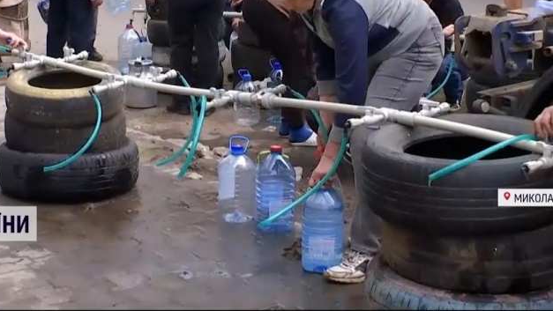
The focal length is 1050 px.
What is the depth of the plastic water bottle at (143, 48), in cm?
960.2
